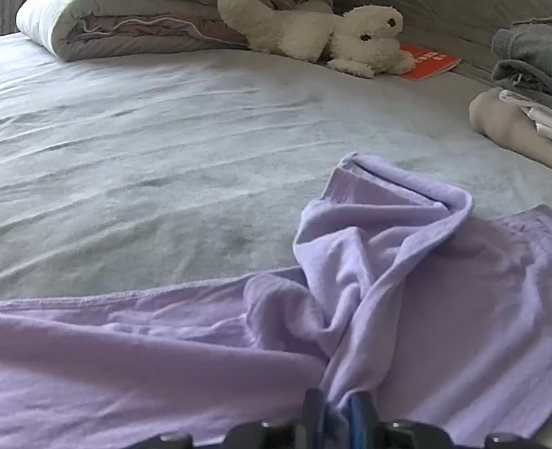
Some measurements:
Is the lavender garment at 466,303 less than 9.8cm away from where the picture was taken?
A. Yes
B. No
B
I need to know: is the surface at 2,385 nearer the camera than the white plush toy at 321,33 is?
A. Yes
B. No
A
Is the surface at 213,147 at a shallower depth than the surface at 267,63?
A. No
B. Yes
B
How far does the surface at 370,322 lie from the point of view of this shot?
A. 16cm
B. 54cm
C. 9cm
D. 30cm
A
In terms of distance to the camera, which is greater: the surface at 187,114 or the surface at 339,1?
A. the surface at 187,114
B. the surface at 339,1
B
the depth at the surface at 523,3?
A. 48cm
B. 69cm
B
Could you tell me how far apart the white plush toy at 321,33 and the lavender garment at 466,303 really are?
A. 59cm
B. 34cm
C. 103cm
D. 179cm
A
